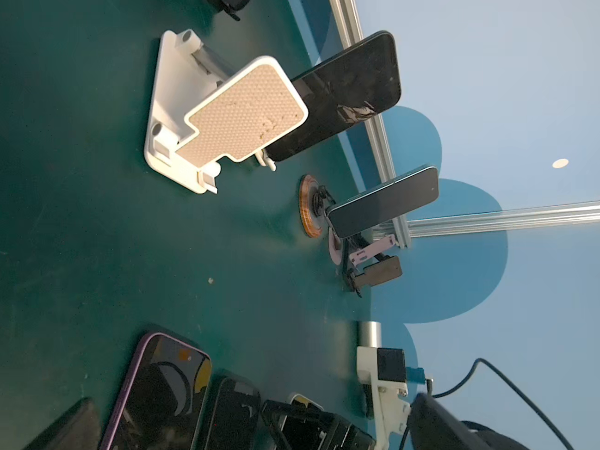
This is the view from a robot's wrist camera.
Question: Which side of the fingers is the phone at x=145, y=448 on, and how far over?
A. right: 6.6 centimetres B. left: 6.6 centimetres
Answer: B

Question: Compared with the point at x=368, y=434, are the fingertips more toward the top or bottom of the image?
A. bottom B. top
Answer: B

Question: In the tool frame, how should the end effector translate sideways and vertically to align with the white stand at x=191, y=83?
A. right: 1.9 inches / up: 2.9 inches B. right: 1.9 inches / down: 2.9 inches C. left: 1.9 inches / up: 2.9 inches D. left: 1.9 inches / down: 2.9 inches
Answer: C

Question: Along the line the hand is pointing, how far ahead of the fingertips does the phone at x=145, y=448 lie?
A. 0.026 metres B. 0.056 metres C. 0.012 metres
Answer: B

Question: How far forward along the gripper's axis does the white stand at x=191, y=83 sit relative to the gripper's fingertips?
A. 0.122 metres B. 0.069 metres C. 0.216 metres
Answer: C

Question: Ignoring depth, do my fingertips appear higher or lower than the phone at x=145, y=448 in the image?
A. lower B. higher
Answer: B

